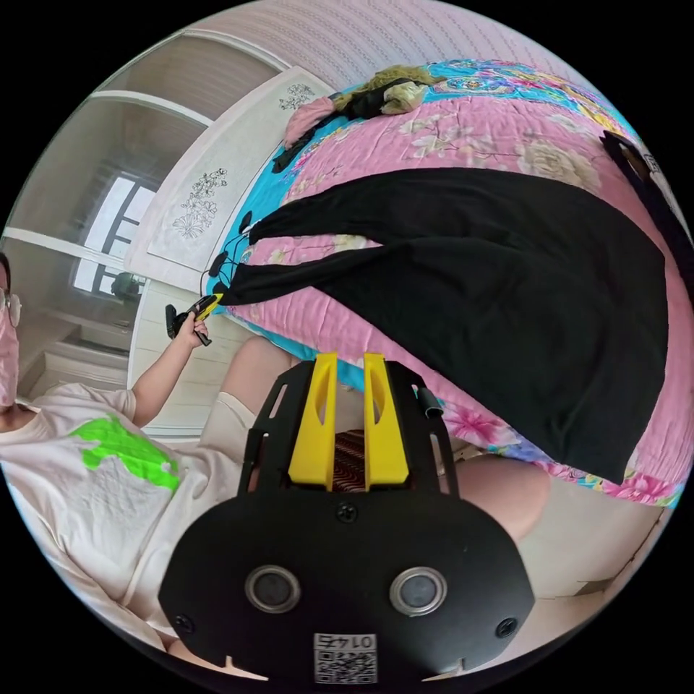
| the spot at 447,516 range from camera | 1.6 in |
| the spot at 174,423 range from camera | 36.2 in |
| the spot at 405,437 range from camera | 2.7 in |
